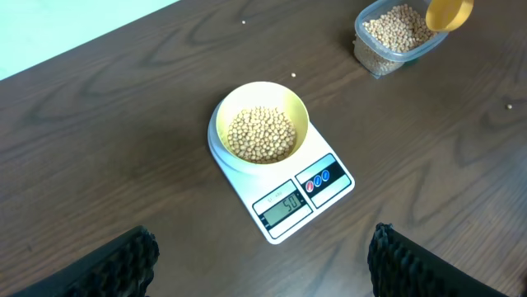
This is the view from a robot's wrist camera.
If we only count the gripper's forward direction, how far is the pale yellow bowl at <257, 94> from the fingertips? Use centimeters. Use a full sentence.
Only counting the approach direction, the pale yellow bowl at <257, 94> is forward of the fingertip plane by 30.3 cm.
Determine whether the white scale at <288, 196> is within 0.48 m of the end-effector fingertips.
Yes
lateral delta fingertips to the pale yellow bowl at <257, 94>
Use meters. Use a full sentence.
For the fingers to line up with the pale yellow bowl at <257, 94>, the hand should shift 0.012 m left.
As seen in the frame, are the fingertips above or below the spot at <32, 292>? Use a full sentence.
The fingertips appear above the spot at <32, 292> in the frame.
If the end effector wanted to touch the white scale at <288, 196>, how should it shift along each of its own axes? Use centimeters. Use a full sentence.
The fingertips will meet the white scale at <288, 196> after a gripper-frame move of 3.2 cm right, 15.2 cm down and 23.6 cm forward.
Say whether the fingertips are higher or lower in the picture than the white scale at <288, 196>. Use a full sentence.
The fingertips are lower in the picture.
